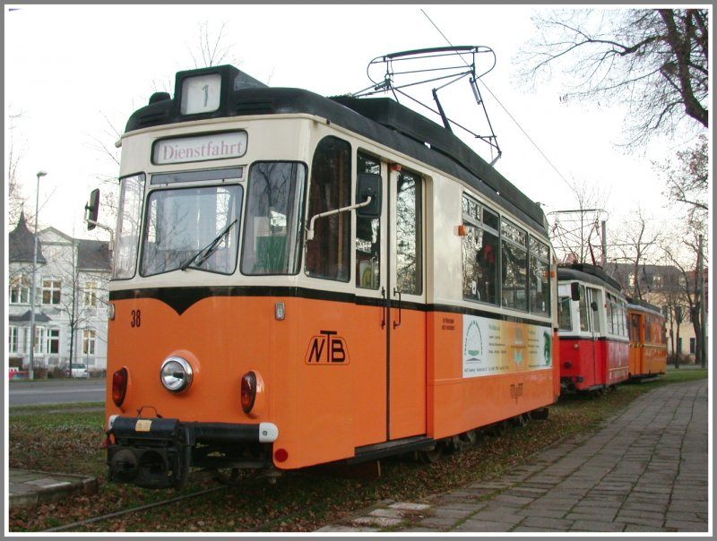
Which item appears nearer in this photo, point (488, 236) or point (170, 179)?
point (170, 179)

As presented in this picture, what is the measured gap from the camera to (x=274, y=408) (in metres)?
6.02

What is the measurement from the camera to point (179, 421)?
6.14 m

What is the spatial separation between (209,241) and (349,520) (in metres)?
2.43

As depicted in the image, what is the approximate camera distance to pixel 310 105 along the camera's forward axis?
6.47 meters

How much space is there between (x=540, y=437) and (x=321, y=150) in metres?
7.86

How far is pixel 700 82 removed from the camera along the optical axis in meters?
12.2

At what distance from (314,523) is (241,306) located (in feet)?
5.98

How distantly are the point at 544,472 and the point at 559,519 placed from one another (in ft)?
8.52

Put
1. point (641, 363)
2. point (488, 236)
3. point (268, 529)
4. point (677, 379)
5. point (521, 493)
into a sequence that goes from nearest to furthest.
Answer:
point (268, 529), point (521, 493), point (488, 236), point (641, 363), point (677, 379)

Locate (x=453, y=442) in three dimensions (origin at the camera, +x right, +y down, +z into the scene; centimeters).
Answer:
(111, 200, 949)

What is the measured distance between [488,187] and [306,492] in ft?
15.3

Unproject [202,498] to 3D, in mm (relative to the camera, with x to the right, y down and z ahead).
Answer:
(-1380, 2013, 7227)

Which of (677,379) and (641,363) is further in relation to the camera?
(677,379)

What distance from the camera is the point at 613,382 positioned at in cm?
2303

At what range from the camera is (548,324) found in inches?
532

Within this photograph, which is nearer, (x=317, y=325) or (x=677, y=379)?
(x=317, y=325)

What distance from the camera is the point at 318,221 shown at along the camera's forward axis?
6469 mm

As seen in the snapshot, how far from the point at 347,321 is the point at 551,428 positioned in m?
8.48

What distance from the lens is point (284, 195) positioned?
629 centimetres

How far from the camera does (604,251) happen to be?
35844 mm

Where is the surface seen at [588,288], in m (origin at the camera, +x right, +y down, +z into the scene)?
(5.81, 0.46, 20.70)

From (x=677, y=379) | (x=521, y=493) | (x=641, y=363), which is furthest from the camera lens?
(x=677, y=379)
